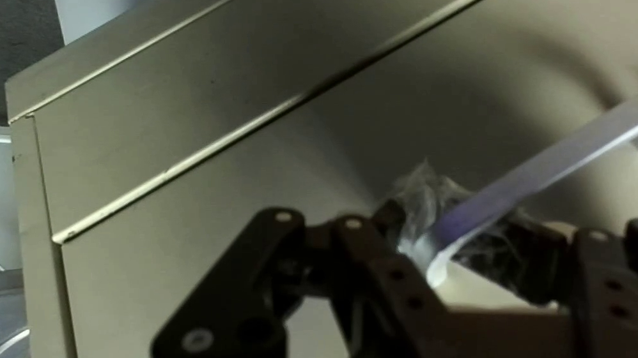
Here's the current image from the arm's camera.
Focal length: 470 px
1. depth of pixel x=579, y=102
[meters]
0.179 m
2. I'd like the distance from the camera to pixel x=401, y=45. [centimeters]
21.7 cm
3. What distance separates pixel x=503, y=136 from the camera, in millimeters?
181 mm
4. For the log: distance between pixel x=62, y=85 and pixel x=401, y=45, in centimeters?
18.2 cm
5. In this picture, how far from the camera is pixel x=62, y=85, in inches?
10.1 in
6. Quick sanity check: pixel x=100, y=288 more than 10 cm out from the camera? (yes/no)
yes
